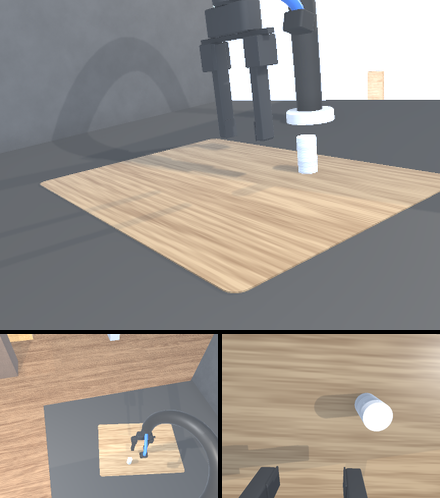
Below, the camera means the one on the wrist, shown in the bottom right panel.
How far off is the spot at pixel (313, 466) from the cylinder at (373, 412) in mm? Roughly is fine.
100 mm

How far off is the spot at pixel (231, 423) from the spot at pixel (245, 490) in mm? Roughly is fine.
88 mm

How far off is the spot at pixel (430, 393) from the spot at pixel (324, 389) in mm? Roughly is fine.
105 mm

How far off is the spot at pixel (358, 451) from the spot at pixel (253, 365) in mm? Roughly is fine.
133 mm

depth check: the spot at pixel (313, 466) vs the cylinder at (373, 412), which is farther
The spot at pixel (313, 466)

depth from camera for the spot at pixel (358, 451)
(Unit: mm) Roughly is fine.
179 mm

